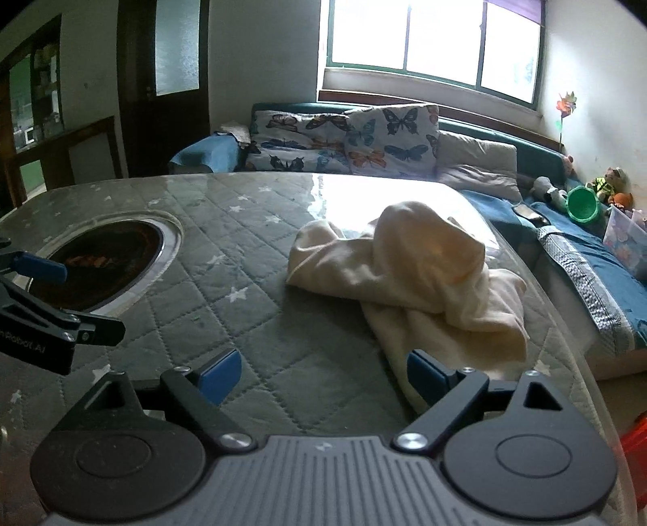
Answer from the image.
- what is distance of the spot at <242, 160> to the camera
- ~1649 millimetres
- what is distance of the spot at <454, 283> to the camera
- ~243 millimetres
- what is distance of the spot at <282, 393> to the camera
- ~208 millimetres
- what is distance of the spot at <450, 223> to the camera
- ~247 millimetres
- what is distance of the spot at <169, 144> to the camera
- ~2175 millimetres
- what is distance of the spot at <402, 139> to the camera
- ~1644 millimetres
